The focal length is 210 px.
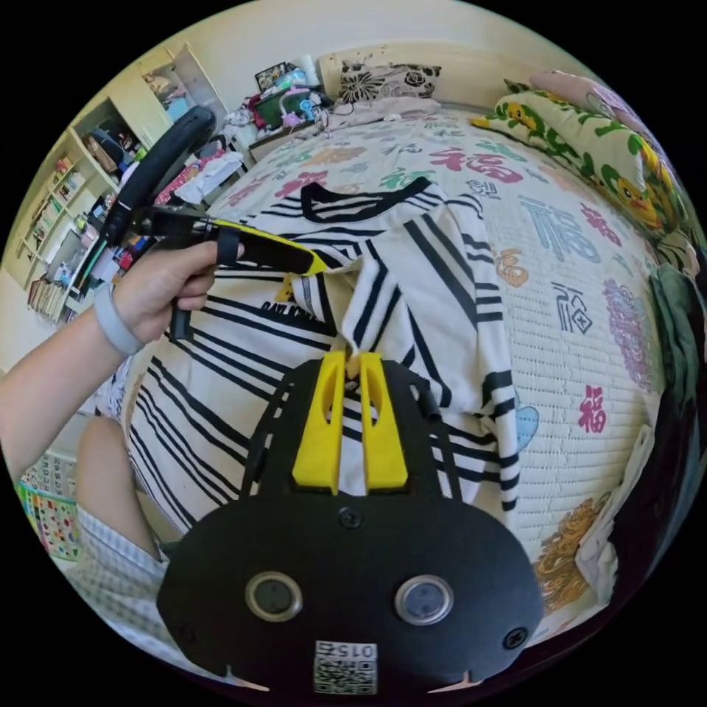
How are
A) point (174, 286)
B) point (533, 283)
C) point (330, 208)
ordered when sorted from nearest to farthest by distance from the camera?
point (174, 286), point (533, 283), point (330, 208)

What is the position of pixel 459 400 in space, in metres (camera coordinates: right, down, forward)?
(0.093, 0.036, 0.169)

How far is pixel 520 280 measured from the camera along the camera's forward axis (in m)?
0.203

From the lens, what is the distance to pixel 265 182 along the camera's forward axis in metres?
0.528

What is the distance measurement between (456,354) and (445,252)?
12.6 centimetres

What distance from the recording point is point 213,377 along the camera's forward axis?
0.260 metres

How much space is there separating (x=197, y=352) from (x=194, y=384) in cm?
5.6

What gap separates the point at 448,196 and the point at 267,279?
35.1 centimetres

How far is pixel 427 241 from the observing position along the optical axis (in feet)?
0.736

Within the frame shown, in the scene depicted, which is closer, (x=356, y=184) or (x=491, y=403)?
(x=491, y=403)

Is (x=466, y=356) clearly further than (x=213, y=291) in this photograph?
No

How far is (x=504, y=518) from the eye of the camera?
4.82 inches

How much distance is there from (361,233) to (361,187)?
0.186 m

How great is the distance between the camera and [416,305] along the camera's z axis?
210mm

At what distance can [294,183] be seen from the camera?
0.446 meters

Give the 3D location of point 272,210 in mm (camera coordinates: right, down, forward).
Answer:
(-191, -340, 381)

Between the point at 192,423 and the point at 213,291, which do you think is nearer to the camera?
the point at 192,423

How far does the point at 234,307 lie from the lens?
0.296m

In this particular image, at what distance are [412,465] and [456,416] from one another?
0.442 feet

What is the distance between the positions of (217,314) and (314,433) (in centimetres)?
33.6

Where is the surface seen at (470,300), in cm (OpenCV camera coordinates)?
(12.3, -6.3, 19.6)

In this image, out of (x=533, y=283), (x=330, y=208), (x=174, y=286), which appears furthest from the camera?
(x=330, y=208)

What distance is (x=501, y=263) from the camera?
21.7 cm
